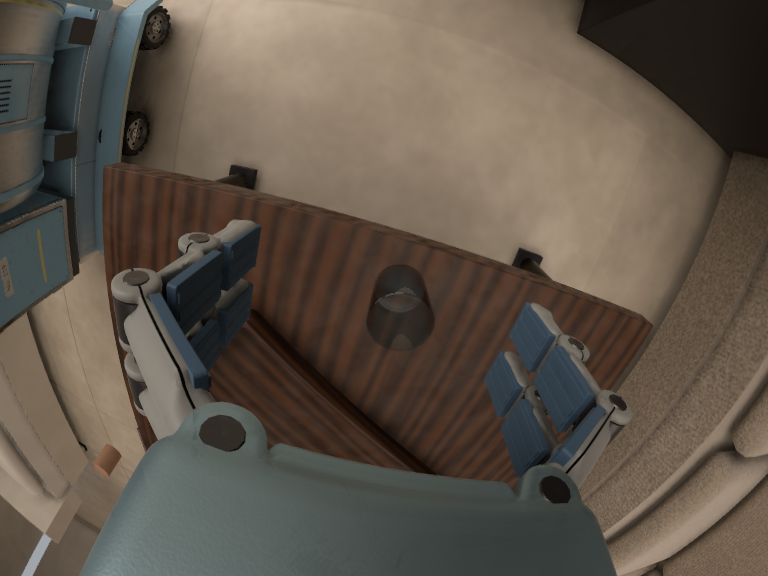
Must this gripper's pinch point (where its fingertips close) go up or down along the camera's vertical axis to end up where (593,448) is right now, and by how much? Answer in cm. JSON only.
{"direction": "down", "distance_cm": 3.3}

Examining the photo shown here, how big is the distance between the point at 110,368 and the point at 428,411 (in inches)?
54.69

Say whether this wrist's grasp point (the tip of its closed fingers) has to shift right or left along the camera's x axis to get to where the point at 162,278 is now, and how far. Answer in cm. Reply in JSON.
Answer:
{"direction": "left", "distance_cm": 6.3}

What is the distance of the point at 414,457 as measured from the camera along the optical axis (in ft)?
1.82

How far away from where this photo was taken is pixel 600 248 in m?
0.81

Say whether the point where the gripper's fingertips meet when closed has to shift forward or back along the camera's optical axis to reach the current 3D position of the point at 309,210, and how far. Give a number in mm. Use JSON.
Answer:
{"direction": "forward", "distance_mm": 241}

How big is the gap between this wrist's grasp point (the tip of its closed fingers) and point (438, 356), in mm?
335

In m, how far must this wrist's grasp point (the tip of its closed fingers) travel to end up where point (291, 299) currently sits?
0.31

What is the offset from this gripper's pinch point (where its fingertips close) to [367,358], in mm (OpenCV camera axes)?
(-23, 89, 319)

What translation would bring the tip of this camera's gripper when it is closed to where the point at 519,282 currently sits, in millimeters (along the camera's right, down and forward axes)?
(174, -17, 262)

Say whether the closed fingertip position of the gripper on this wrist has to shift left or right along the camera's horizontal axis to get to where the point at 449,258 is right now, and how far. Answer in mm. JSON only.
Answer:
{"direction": "right", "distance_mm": 79}

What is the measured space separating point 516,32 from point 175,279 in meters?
0.87

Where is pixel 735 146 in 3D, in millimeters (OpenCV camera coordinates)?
(1063, -428, 547)

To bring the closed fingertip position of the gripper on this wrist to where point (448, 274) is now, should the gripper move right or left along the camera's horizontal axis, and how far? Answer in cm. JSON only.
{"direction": "right", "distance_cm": 7.9}

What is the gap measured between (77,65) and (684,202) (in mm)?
1665

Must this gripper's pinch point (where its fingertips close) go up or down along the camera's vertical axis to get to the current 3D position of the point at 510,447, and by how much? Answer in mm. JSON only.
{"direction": "down", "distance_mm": 55}

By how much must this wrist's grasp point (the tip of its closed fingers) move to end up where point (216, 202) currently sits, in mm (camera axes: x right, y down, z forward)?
(-209, -117, 227)

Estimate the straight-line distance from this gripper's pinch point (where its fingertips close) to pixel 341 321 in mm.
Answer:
301

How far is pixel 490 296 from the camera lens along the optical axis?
42.0 centimetres

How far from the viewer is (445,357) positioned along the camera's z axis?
1.520 feet
